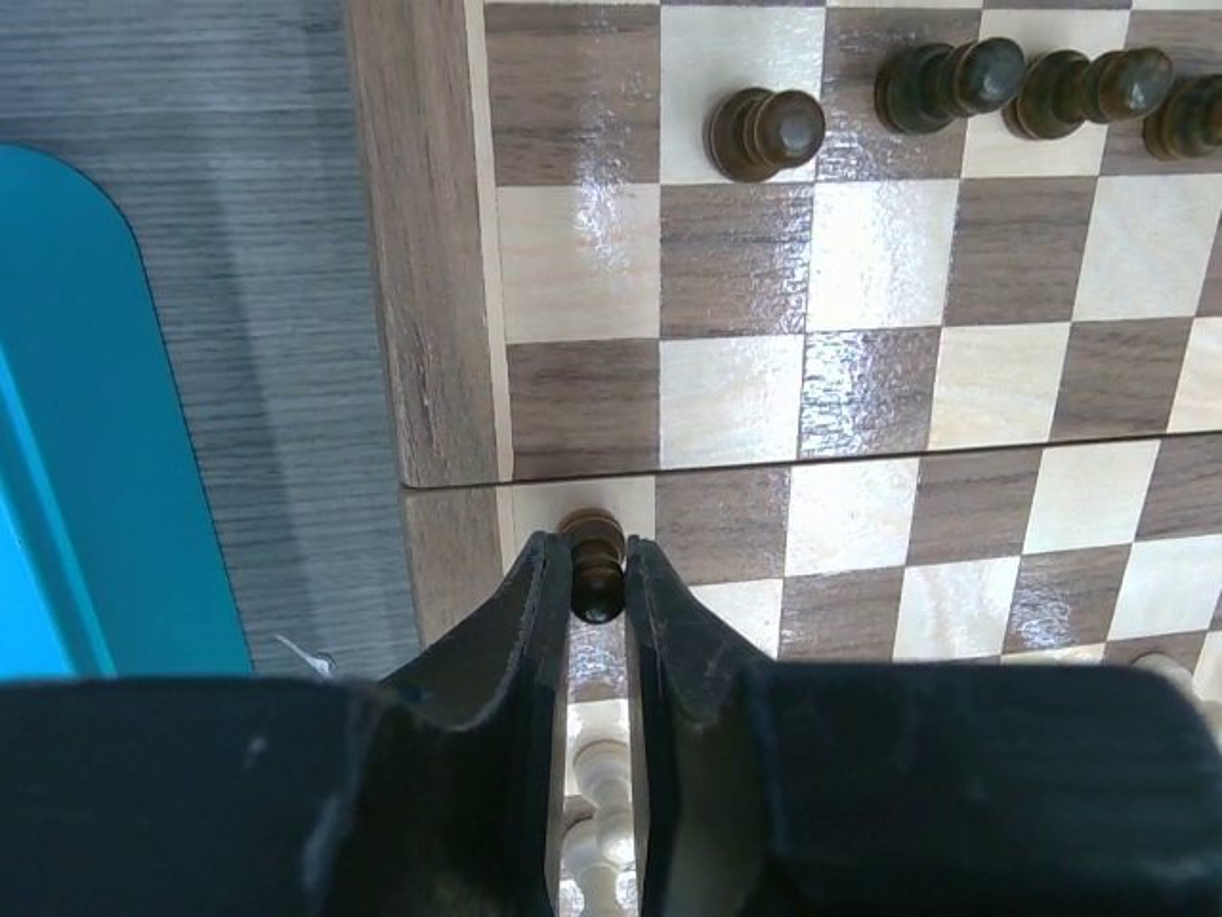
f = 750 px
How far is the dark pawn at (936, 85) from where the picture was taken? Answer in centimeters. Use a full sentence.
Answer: The z-distance from the camera to the dark pawn at (936, 85) is 12.6 cm.
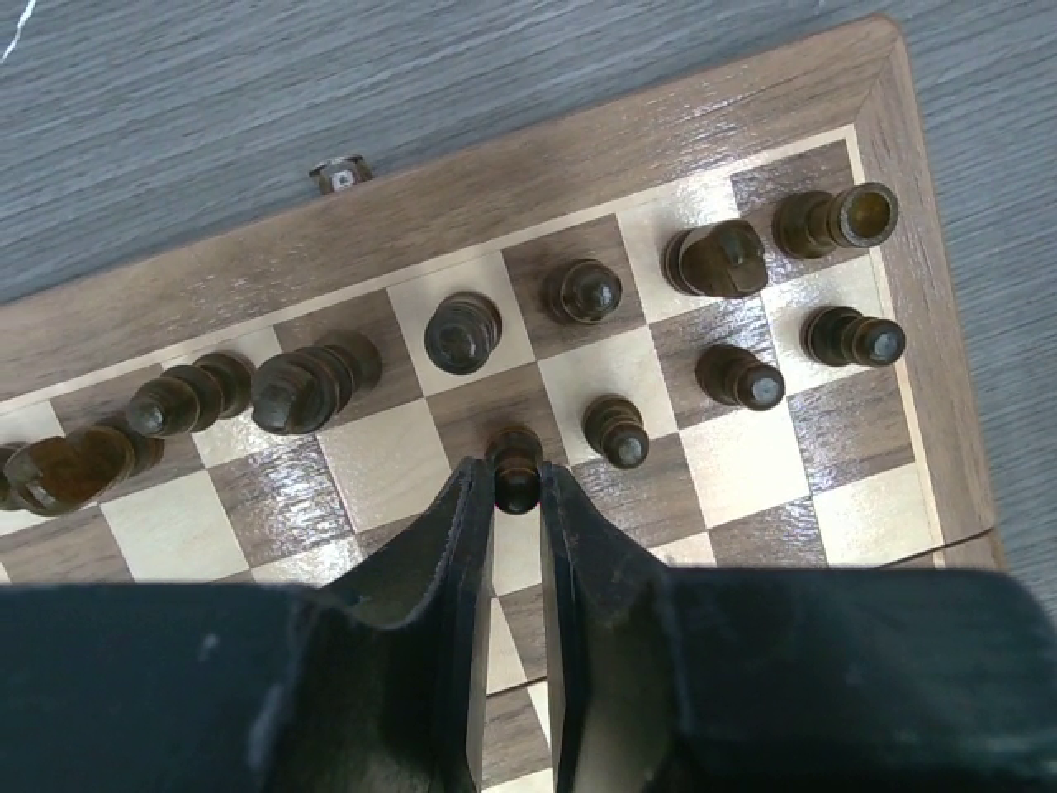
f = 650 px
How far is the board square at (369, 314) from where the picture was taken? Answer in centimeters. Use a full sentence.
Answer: The z-distance from the camera to the board square at (369, 314) is 16.5 cm.
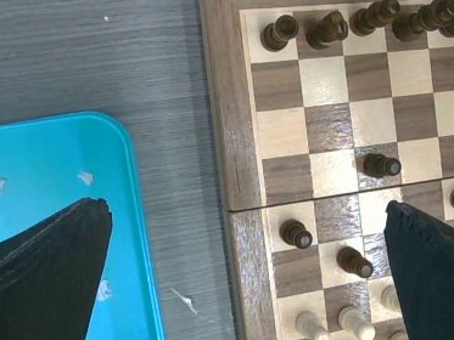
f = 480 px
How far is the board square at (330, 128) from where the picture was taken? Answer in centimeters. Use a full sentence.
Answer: The z-distance from the camera to the board square at (330, 128) is 30.3 cm.
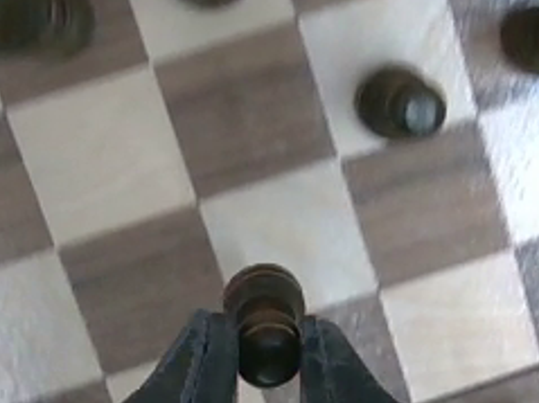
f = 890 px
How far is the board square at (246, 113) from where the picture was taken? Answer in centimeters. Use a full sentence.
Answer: The z-distance from the camera to the board square at (246, 113) is 18.1 cm.
